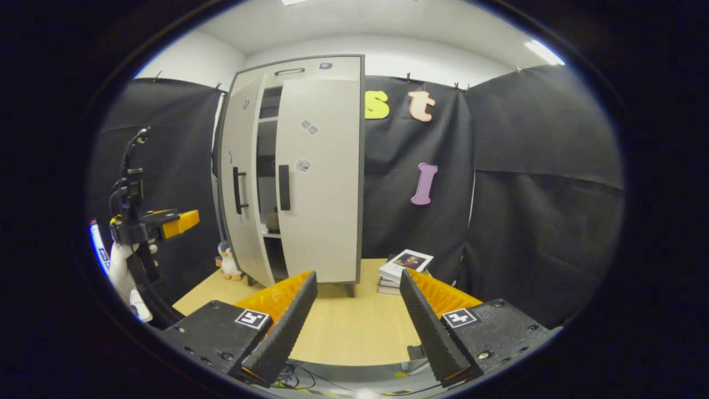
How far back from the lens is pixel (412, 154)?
107.5 cm
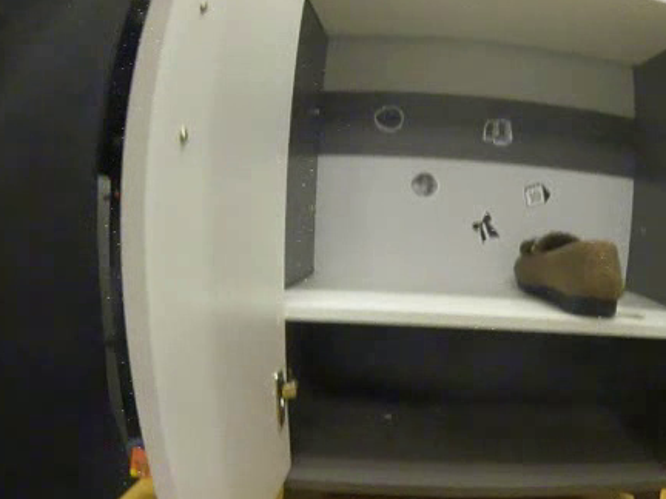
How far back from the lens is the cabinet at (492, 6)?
55.8 cm
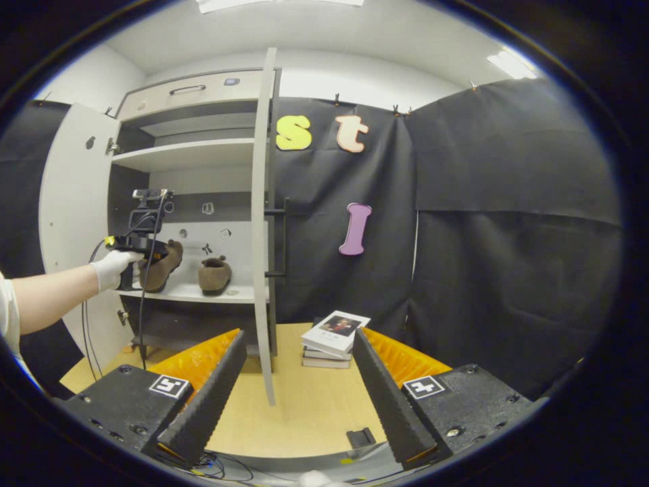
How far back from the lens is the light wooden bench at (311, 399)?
47.3 cm
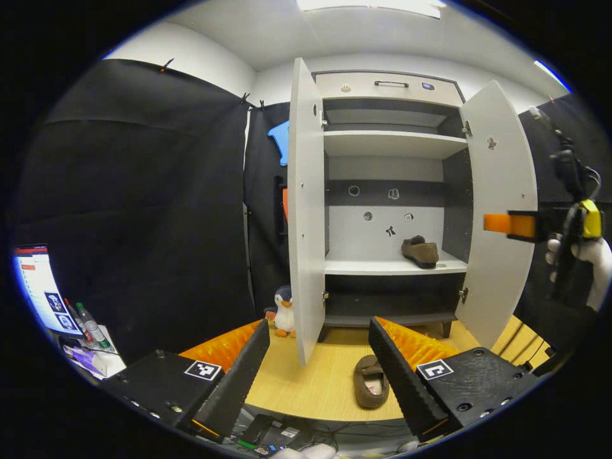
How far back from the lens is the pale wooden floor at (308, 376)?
40.2 cm
